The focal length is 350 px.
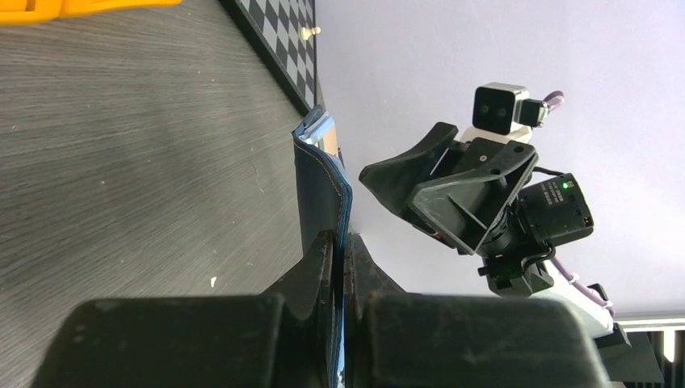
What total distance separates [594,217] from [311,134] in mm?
809

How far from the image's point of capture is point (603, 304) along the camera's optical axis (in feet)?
1.607

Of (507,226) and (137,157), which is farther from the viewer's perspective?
(507,226)

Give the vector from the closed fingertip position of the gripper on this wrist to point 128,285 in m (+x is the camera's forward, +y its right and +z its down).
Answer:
(0.081, -0.140, 0.042)

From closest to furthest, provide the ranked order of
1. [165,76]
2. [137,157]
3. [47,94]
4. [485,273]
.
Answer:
[47,94]
[137,157]
[165,76]
[485,273]

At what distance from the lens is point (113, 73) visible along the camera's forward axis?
0.804 feet

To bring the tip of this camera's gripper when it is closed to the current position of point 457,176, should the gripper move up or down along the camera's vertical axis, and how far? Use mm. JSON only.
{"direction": "up", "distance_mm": 32}

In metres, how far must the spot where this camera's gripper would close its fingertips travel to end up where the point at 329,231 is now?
0.011

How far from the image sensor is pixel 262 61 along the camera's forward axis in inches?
19.08

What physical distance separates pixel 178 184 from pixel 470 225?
0.240 metres

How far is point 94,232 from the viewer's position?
0.701 ft

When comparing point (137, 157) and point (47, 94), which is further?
point (137, 157)

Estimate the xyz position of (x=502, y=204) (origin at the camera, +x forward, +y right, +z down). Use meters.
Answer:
(0.268, 0.124, 0.008)

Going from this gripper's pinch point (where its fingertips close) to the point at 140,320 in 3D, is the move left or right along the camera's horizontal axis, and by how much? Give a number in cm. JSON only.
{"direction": "left", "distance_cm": 1.6}

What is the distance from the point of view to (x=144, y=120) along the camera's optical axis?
0.266 m

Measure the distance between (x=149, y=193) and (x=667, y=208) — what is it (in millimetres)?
955

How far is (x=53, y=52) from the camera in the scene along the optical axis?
20.7 centimetres

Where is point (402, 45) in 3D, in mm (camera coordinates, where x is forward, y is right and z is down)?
(724, 125, -311)

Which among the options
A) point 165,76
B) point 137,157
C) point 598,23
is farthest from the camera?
point 598,23

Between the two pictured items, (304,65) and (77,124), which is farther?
(304,65)

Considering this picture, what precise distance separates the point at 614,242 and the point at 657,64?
37.0 cm

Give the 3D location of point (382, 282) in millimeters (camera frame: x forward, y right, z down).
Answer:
(89, 10, 22)

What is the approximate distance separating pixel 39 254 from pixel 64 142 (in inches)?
2.59

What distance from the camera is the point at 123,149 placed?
0.798 ft

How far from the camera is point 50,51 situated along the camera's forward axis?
8.06 inches

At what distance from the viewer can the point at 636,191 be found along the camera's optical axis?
0.730m

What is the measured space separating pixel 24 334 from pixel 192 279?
0.122 m
